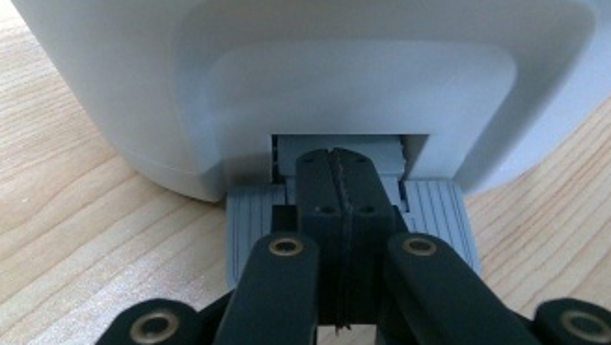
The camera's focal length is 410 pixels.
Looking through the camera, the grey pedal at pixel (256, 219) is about 10 cm away.
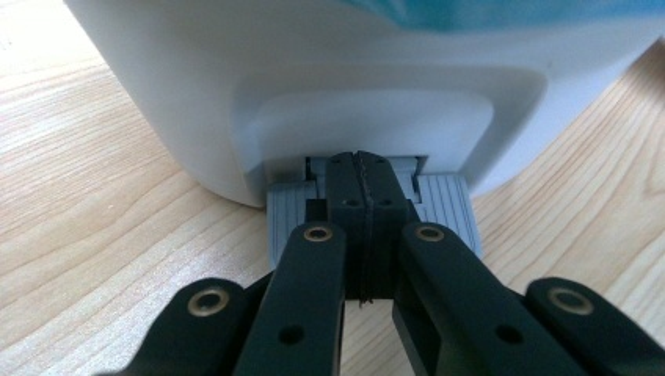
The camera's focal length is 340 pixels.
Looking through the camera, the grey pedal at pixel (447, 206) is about 10 cm away.
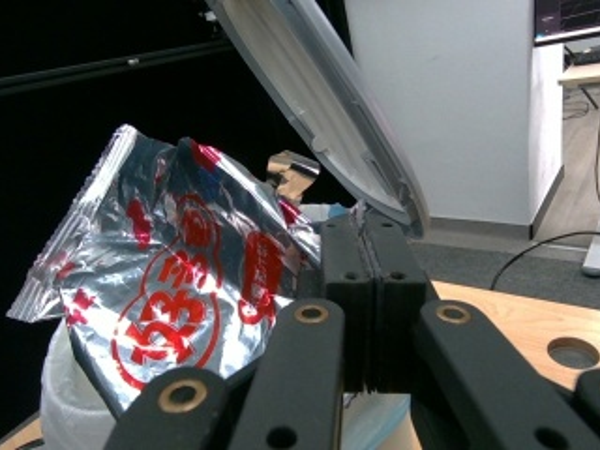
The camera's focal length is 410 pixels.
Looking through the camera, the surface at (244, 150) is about 165 cm away.
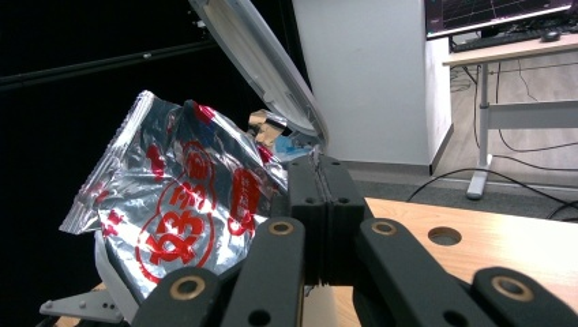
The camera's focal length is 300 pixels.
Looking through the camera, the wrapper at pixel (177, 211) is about 11 cm away.
